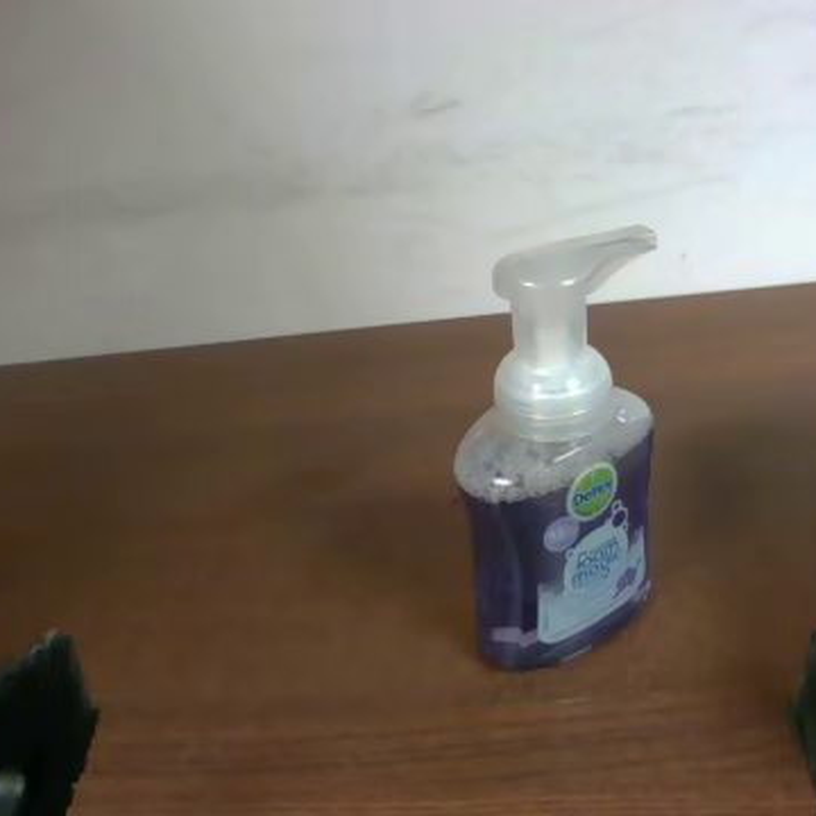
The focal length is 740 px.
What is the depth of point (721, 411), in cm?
45.5
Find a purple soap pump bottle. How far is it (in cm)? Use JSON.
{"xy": [554, 452], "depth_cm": 25.5}
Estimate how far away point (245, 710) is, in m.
0.304
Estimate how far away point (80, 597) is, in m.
0.381
